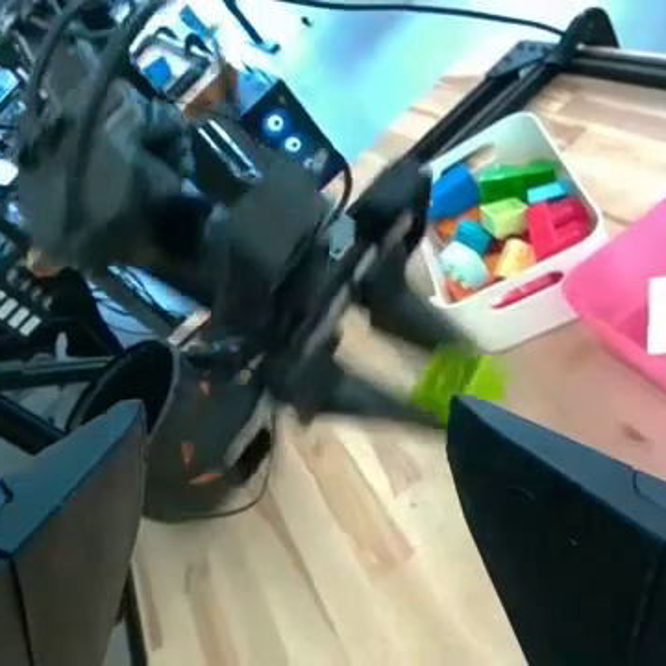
the green block at x=463, y=372 left or right of hand:
Right
remaining stroke from fingertips to the green block at x=463, y=372:
149 millimeters
